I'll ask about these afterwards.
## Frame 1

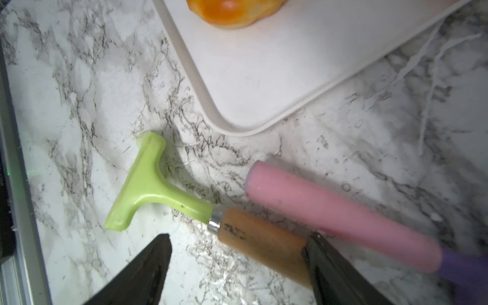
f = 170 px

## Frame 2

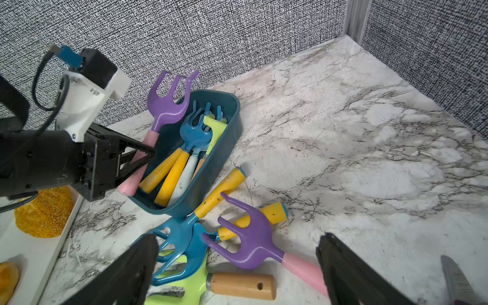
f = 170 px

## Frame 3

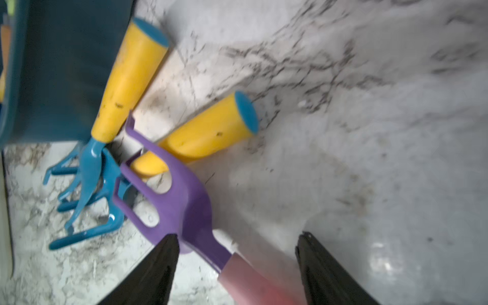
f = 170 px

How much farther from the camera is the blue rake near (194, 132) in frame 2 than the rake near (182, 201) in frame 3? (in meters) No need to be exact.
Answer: 0.25
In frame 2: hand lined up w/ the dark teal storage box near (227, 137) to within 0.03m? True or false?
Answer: false
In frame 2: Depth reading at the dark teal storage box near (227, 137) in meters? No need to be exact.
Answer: 0.31
